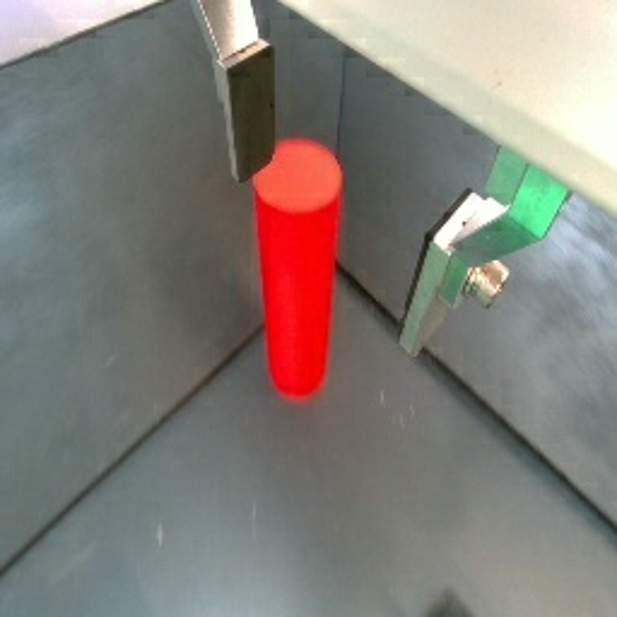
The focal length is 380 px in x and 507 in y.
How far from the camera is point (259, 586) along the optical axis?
0.814 ft

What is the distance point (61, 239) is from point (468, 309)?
310mm

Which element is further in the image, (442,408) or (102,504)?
(442,408)

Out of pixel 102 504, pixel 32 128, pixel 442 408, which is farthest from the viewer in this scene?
pixel 442 408

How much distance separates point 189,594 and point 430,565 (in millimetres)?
162

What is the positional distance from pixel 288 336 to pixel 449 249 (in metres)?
0.17

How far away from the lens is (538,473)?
286 millimetres

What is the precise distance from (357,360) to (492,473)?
0.404 feet

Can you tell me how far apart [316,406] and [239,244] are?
0.12 m

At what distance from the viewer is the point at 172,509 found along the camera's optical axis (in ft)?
0.89

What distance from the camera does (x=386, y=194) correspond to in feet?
1.15

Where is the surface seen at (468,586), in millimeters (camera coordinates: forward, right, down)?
(249, 112, 138)

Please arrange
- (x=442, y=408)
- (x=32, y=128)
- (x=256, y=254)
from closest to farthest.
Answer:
1. (x=32, y=128)
2. (x=442, y=408)
3. (x=256, y=254)

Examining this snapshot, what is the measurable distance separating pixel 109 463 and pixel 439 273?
0.26 meters

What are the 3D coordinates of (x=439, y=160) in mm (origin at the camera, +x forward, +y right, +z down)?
(328, 121, -99)

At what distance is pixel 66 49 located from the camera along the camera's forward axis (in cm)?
25.6

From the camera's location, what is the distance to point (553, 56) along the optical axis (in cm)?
6.2

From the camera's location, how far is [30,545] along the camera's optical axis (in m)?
0.26

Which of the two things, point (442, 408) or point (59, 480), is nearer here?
point (59, 480)

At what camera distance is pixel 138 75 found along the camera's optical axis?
280 millimetres

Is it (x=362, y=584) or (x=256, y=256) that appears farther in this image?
(x=256, y=256)

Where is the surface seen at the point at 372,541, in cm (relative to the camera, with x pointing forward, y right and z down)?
(26.2, 5.0, 12.0)

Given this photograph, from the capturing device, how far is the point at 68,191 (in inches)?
10.19
